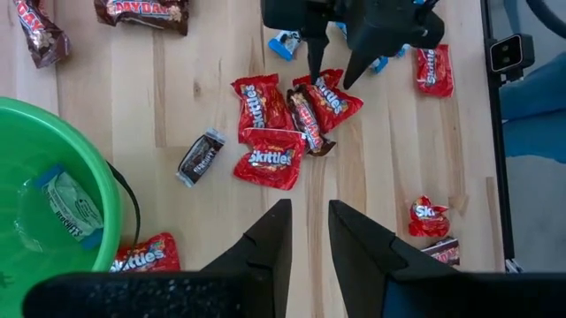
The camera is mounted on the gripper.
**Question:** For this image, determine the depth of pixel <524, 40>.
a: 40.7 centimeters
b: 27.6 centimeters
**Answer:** a

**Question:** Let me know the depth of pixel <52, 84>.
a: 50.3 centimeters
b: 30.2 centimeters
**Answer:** b

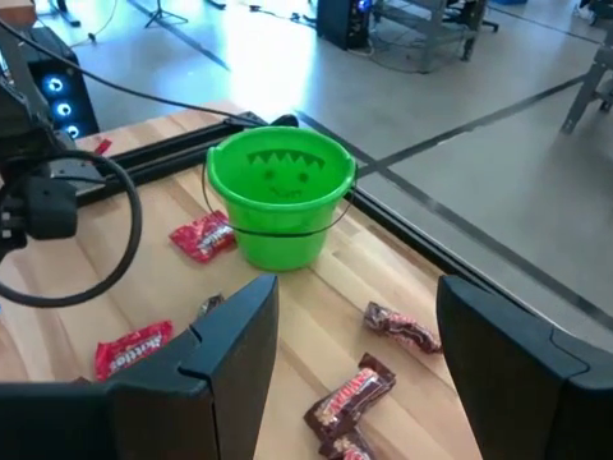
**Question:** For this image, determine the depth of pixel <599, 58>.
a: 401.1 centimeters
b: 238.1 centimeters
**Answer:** b

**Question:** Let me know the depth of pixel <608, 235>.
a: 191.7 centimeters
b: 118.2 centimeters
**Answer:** a

